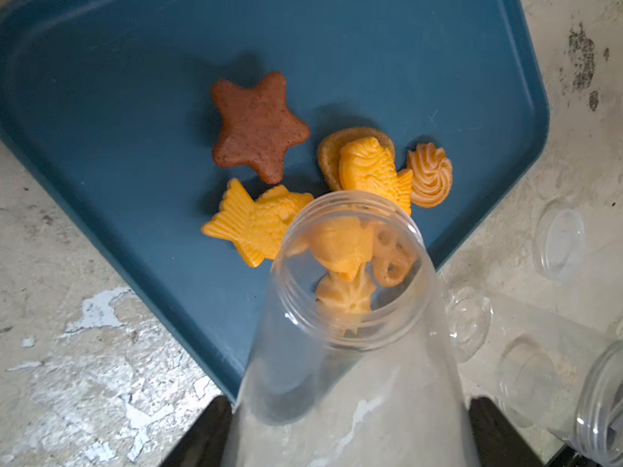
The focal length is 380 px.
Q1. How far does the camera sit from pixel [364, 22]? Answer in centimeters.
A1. 21.6 cm

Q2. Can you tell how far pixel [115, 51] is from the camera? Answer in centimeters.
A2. 16.7 cm

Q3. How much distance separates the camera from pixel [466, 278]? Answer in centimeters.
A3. 29.1 cm

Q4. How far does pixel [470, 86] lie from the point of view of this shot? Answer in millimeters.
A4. 261 mm

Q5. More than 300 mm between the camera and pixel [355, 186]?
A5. nope

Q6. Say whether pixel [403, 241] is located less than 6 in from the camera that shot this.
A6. yep

